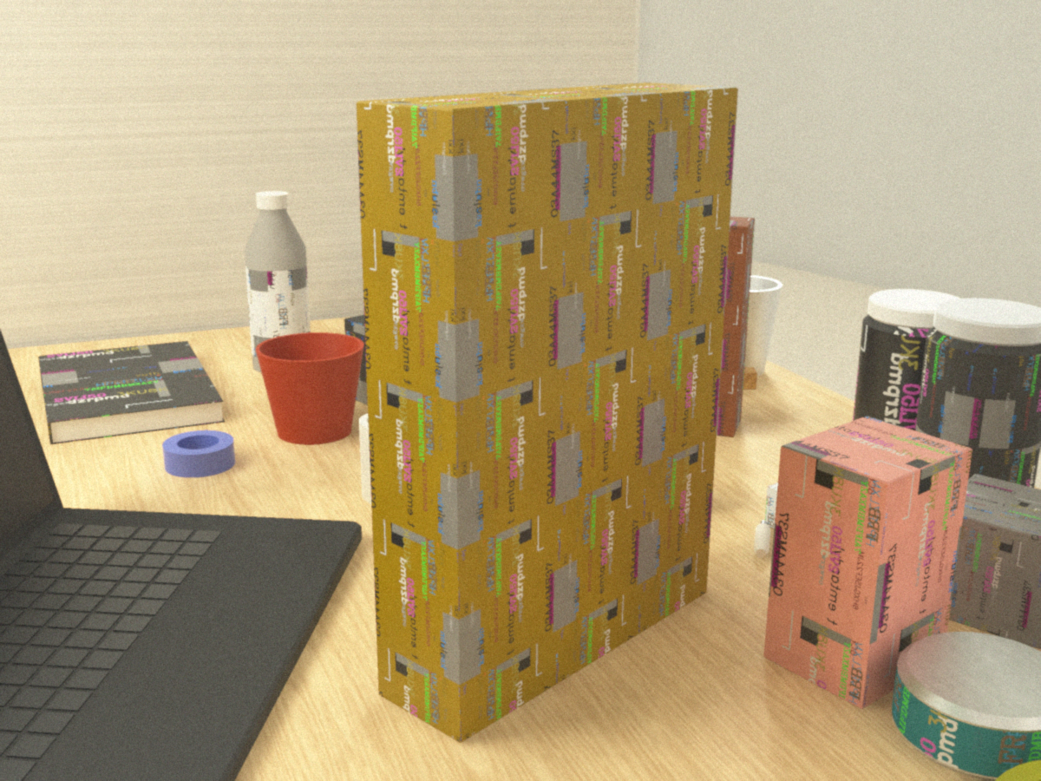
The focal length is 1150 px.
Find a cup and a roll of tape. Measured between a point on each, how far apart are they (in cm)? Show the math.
Cup: at (311, 386), depth ≈ 92.3 cm
Roll of tape: at (199, 454), depth ≈ 87.5 cm
Gap across the image ≈ 9.3 cm
Depth gap = 92.3 - 87.5 = 4.8 cm
Straight-line distance = √(gap across the image² + depth gap²) = √(9.3² + 4.8²) = 10.5 cm
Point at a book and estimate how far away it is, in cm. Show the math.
Location: (126, 391)
Edges: (44, 400), (209, 379)
Span in the image = √((209 - 44)² + (400 - 379)²) = 166 px
Actual span ≈ 14.0 cm
Distance = focal length × actual span / span in the image = 1150 × 14.0 / 166 = 97.0 cm
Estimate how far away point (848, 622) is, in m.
0.587
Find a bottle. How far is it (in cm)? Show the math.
Location: (276, 273)
Edges: (247, 282), (307, 278)
Span in the image = √((307 - 247)² + (282 - 278)²) = 60 px
Actual span ≈ 5.7 cm
Distance = focal length × actual span / span in the image = 1150 × 5.7 / 60 = 109.2 cm
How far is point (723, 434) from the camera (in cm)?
97.1
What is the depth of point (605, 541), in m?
0.616
